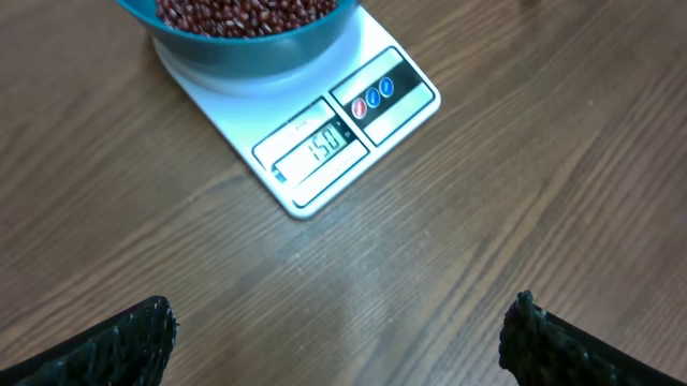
lateral offset of the white scale at (311, 121) from the gripper fingers? Tell me briefly.
24 millimeters left, more or less.
Operator question: is the blue bowl at (256, 57) on the right of the gripper? Reply YES or NO.
NO
Wrist camera view: which way, up or down, to aim the gripper at the blue bowl at (256, 57)? Tell me briefly.
Up, as the camera sees it.
Looking down the gripper's axis, how far ahead of the tips is the blue bowl at (256, 57)? Tell me briefly.
Something like 136 millimeters.
how far ahead of the gripper tips is the white scale at (311, 121) along its axis
Tell me briefly.
Roughly 181 millimeters ahead of the tips.
Seen from my wrist camera, is the white scale at (311, 121) above or below my line, and how far? Answer in a sentence.
Go 8 millimeters up.
